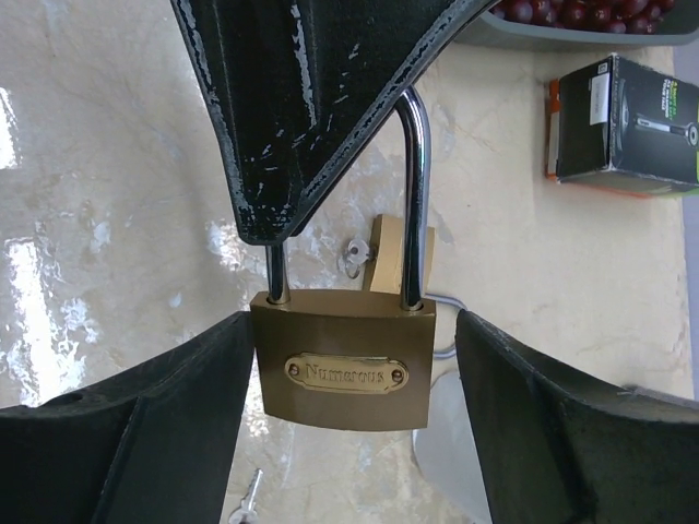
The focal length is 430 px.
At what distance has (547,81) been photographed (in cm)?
42.1

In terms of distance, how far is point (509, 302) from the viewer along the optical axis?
40.9 centimetres

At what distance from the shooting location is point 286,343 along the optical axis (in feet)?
0.431

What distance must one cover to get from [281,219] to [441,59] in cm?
31.7

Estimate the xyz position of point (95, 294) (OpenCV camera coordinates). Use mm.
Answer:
(-161, 16, 262)

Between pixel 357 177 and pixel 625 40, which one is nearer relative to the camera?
pixel 357 177

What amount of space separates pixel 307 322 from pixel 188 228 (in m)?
0.189

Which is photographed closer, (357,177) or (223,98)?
(223,98)

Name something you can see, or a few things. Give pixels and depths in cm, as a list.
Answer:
- brass padlock [344, 371]: 13.2 cm
- key [355, 253]: 33.0 cm

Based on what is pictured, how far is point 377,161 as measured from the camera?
0.342 m

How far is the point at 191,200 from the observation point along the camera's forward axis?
28.4 centimetres

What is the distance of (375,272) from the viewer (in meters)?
0.328

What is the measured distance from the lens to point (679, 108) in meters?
0.390

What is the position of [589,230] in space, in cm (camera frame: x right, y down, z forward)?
(24.6, -4.0, 45.5)

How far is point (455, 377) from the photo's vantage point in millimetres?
365

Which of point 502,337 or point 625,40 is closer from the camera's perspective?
point 502,337

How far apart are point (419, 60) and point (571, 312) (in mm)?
425

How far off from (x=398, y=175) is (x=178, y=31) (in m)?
0.184
